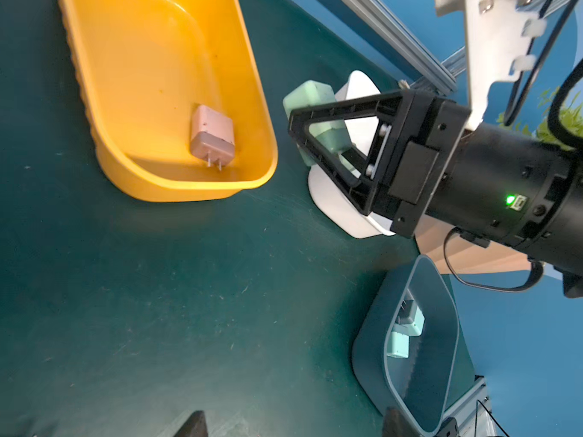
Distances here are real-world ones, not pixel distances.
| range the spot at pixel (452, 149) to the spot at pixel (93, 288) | 26.2 centimeters |
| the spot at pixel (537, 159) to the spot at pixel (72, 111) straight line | 32.8 centimeters |
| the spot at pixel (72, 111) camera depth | 24.8 centimeters |
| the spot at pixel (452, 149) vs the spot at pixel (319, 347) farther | The spot at pixel (319, 347) |
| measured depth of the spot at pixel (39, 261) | 20.8 centimeters |
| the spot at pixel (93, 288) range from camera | 22.4 centimeters |
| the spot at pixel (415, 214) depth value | 16.3 centimeters |
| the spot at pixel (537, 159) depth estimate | 14.9 centimeters |
